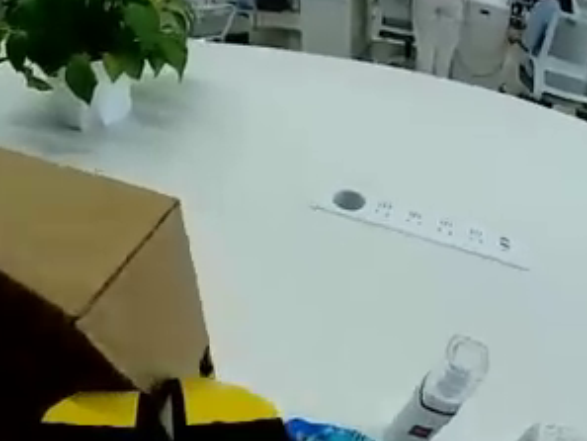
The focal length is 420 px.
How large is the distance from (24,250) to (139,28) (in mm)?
553

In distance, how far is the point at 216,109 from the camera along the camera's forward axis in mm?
719

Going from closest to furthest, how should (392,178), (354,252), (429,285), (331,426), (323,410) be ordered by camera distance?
(331,426) < (323,410) < (429,285) < (354,252) < (392,178)

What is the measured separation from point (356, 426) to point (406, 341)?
9.7 centimetres

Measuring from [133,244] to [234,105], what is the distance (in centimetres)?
68.4

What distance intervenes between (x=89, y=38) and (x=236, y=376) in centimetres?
51.3

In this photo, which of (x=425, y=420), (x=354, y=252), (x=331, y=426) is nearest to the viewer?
(x=425, y=420)

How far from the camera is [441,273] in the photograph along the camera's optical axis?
0.435 meters

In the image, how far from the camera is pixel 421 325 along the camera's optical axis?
381mm

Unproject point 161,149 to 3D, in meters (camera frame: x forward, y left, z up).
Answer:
(0.598, 0.197, 0.108)

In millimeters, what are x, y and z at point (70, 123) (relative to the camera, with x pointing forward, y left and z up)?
(650, 391, 175)

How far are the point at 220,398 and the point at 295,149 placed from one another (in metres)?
0.539

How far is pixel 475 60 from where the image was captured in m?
2.551

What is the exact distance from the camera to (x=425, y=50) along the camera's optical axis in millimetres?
2514

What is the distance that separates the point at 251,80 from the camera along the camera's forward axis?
0.838 meters

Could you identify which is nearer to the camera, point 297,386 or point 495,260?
point 297,386

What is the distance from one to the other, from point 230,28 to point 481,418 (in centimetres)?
292.1

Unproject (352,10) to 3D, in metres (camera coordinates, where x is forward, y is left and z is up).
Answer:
(2.789, -0.525, 1.495)

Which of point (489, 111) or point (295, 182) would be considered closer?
point (295, 182)

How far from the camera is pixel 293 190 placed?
1.751ft

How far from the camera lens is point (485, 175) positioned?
0.595m

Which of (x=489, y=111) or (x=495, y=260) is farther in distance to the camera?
(x=489, y=111)

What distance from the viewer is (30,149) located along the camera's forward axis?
0.587 m
